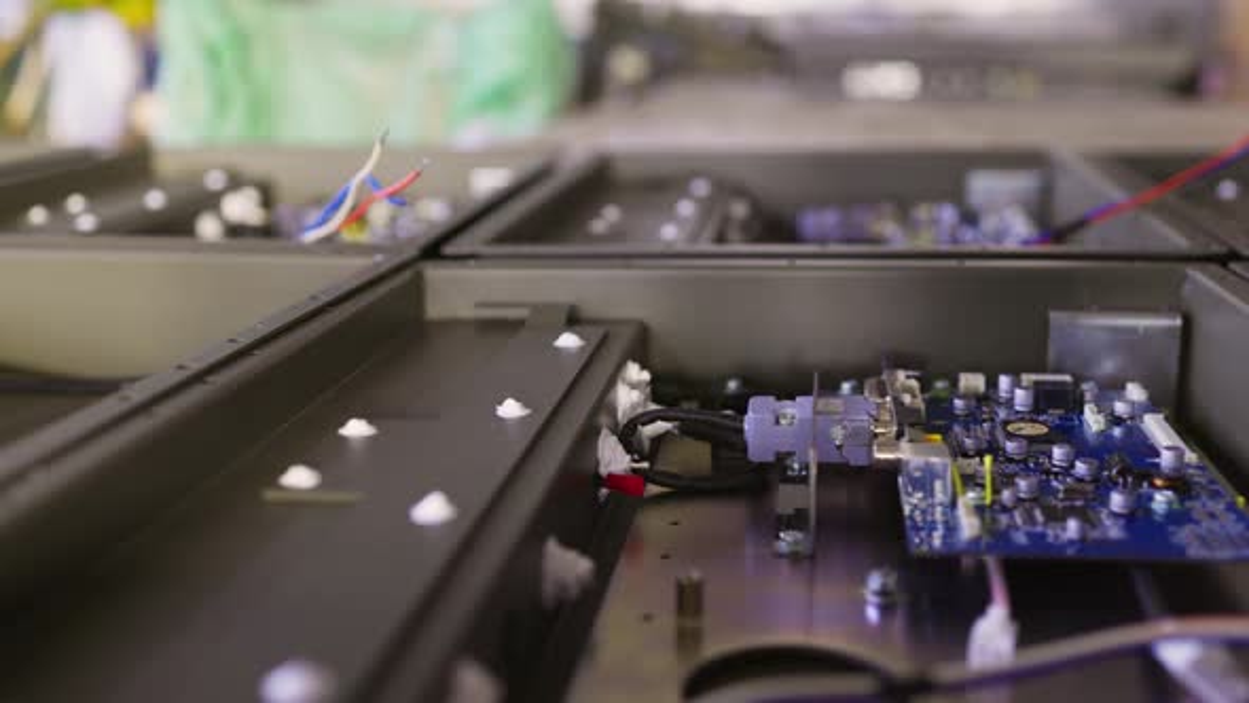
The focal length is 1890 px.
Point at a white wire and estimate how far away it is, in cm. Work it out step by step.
Location: (348, 200)
Opposite edges: (312, 242), (384, 132)
Size in pixels = √((384 - 312)² + (242 - 132)²) = 131 px
Actual size ≈ 7.2 cm
Depth = focal length · actual size / size in pixels = 1890 · 7.2 / 131 = 103.9 cm
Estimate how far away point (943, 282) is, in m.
0.972
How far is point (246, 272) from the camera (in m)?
1.025
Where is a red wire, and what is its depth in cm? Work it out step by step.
Location: (382, 195)
Opposite edges: (339, 227), (422, 170)
Size in pixels = √((422 - 339)² + (227 - 170)²) = 101 px
Actual size ≈ 5.3 cm
Depth = focal length · actual size / size in pixels = 1890 · 5.3 / 101 = 99.2 cm
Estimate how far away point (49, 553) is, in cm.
68.9
